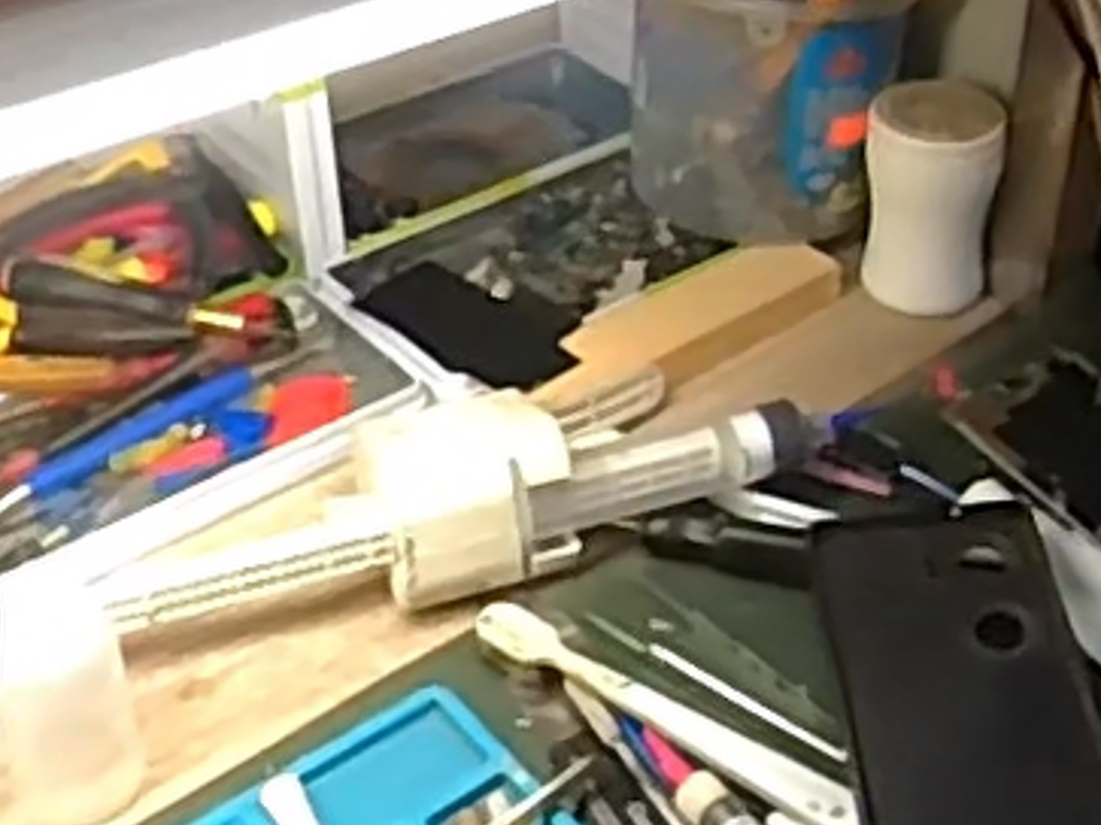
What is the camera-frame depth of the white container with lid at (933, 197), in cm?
69.8
